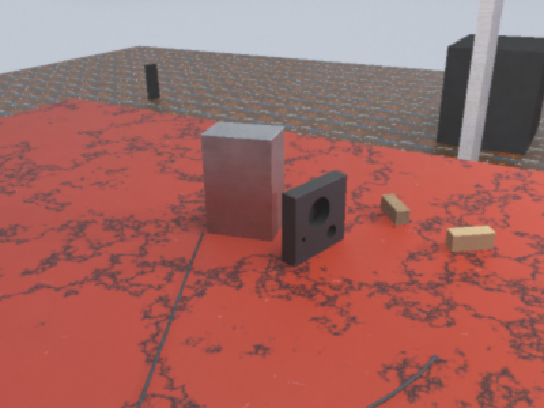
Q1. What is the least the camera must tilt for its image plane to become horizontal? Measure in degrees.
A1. 65 deg

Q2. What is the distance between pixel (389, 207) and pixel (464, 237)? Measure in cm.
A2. 12.8 cm

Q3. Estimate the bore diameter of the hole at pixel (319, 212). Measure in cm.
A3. 4.3 cm

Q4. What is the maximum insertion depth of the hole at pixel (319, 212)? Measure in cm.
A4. 1.5 cm

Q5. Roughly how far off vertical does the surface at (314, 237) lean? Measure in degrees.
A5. 0 deg

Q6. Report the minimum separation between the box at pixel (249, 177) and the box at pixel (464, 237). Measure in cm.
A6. 22.7 cm

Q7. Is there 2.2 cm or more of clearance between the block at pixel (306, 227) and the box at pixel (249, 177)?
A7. yes

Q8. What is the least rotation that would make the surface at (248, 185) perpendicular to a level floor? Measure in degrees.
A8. 0 deg

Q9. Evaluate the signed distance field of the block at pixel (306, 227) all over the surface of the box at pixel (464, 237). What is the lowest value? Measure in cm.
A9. 13.5 cm

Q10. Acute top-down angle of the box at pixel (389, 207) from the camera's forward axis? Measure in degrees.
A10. 10 deg

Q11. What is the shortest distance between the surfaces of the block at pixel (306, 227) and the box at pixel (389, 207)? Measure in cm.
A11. 8.8 cm

